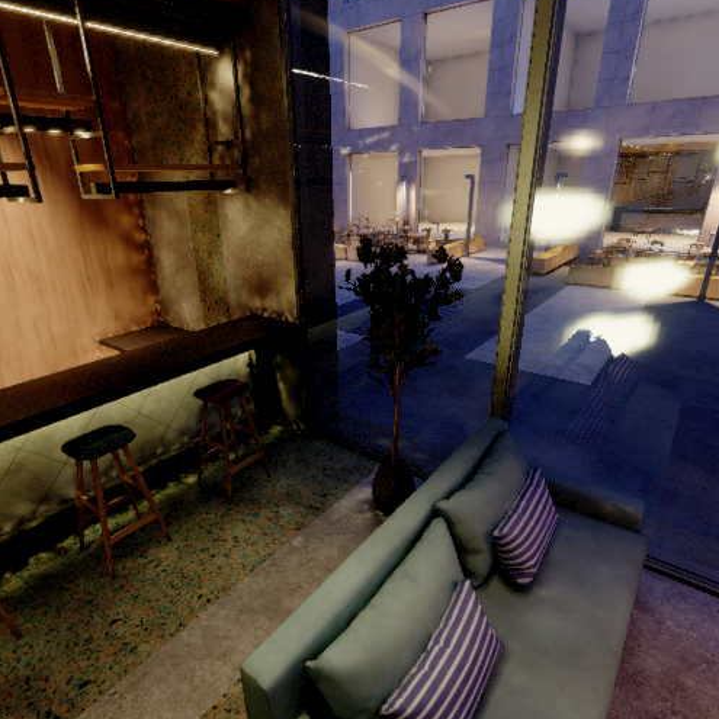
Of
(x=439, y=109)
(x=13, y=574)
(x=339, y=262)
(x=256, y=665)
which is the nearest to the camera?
(x=256, y=665)

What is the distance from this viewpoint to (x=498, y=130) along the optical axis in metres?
18.9

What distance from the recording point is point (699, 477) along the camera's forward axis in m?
4.80

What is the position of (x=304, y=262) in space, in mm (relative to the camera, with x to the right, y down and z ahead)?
(-510, -887, 4283)

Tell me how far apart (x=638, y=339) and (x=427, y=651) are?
8.72 metres

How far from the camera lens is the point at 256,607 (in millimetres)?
2858

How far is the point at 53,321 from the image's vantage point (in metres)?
4.88

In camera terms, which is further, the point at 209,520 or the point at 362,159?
the point at 362,159

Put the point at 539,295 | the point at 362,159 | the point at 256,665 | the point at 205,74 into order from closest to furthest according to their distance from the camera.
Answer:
the point at 256,665 → the point at 205,74 → the point at 539,295 → the point at 362,159

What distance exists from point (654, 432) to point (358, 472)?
3.84 meters

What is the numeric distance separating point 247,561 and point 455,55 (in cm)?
2997

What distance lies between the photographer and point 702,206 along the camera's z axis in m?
22.2

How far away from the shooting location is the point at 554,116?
17628 millimetres

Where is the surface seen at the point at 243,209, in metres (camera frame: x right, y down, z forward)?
(-1.11, -1.42, 4.44)

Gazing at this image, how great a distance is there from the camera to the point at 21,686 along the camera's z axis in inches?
94.2

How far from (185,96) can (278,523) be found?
4.01 metres

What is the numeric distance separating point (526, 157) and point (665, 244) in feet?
63.6

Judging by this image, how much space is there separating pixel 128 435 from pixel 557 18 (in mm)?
3512

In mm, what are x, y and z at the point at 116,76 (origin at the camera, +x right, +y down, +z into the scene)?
(-2571, -2990, 4944)

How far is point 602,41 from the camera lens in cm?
2264

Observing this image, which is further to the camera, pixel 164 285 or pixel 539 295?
pixel 539 295

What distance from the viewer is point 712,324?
9.66m

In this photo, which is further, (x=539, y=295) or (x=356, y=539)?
(x=539, y=295)
